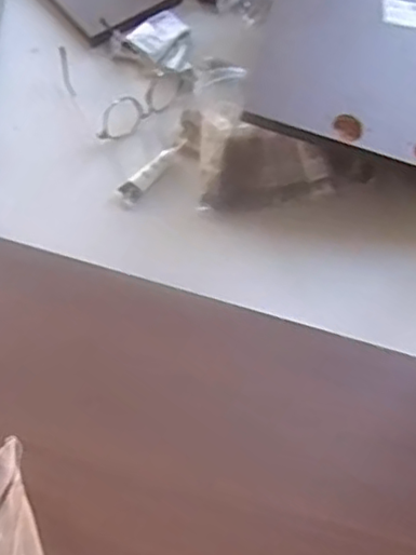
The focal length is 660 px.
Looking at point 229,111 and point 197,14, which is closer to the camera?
point 229,111

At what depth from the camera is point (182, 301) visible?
71.8 cm

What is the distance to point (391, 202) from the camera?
819 millimetres

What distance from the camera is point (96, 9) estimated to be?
3.101 ft

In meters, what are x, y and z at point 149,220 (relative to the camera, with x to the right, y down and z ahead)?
(-0.070, -0.067, 0.789)

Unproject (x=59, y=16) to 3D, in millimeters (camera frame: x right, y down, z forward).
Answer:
(-210, -366, 946)

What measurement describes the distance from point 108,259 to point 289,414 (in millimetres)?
274

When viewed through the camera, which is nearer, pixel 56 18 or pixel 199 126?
pixel 199 126

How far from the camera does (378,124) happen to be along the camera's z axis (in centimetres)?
78.3

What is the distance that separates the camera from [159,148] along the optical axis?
2.738 ft

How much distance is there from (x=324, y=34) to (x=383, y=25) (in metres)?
0.084

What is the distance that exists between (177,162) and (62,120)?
0.164 meters

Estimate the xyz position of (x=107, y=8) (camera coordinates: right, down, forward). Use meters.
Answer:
(-0.142, -0.375, 0.946)

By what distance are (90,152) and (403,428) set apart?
48.2 centimetres

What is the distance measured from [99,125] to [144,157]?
0.242 feet

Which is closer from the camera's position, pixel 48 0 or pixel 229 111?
pixel 229 111

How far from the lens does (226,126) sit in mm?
806

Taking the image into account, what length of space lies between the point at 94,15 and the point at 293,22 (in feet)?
0.961

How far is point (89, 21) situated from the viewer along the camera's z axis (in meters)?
0.926

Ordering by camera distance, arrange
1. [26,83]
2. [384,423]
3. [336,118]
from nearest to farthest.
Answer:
[384,423], [336,118], [26,83]

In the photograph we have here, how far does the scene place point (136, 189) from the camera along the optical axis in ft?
2.619

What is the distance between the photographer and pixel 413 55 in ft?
2.767

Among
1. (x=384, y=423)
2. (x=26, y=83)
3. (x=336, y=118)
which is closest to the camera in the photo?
(x=384, y=423)
